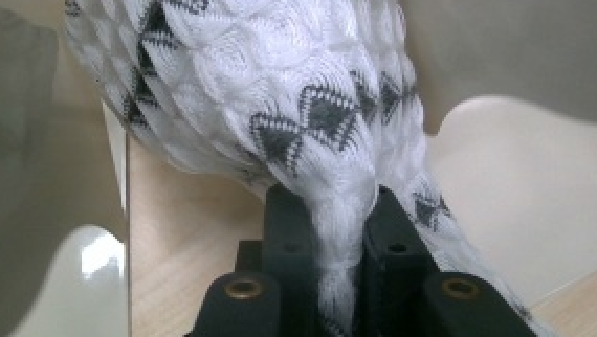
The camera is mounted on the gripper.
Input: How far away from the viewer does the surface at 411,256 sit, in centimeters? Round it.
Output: 7 centimeters
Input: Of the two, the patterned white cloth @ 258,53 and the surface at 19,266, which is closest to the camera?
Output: The patterned white cloth @ 258,53
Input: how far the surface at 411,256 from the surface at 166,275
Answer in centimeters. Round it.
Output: 11 centimeters
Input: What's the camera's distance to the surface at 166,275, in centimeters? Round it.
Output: 16 centimeters
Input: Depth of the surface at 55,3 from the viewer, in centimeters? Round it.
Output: 18 centimeters
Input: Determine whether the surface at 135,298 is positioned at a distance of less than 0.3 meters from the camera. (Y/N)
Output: Y
